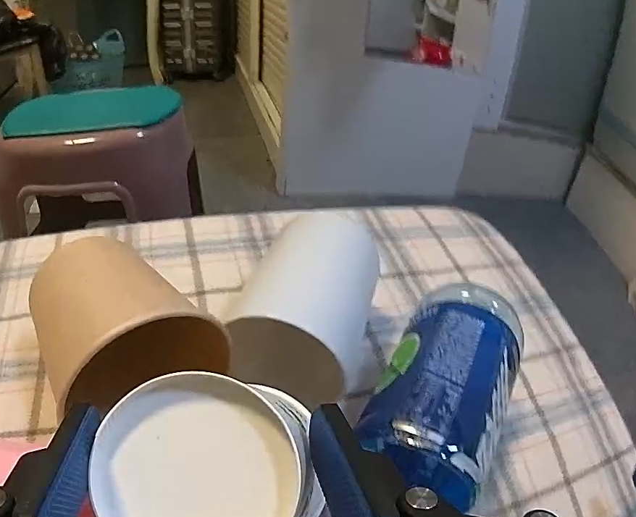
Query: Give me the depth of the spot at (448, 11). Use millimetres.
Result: about 1238 millimetres
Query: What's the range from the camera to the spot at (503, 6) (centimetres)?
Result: about 110.9 centimetres
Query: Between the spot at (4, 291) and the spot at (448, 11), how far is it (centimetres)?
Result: about 143.7 centimetres
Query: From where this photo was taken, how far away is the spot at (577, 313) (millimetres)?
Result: about 1171 millimetres
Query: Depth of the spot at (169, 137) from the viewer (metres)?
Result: about 0.643 metres
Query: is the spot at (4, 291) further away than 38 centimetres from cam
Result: nope
